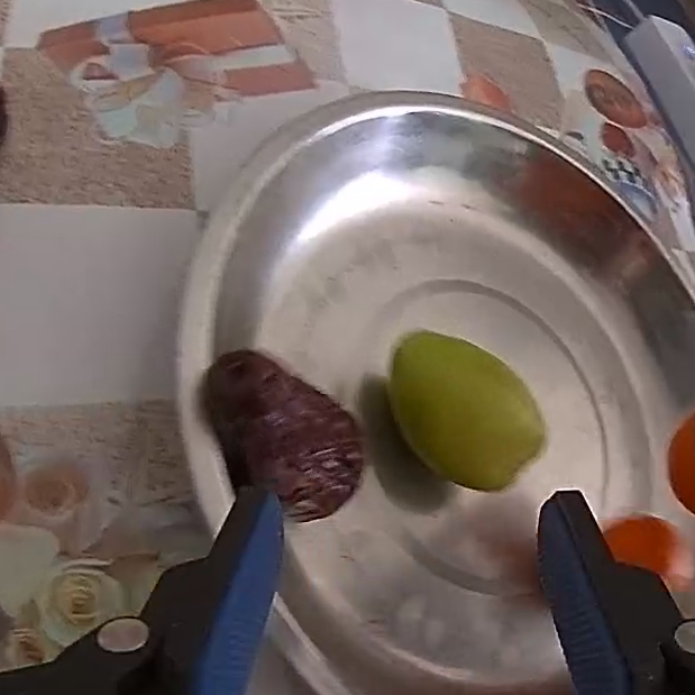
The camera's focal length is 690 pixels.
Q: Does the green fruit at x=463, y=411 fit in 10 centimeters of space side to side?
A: Yes
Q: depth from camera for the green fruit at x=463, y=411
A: Approximately 194 millimeters.
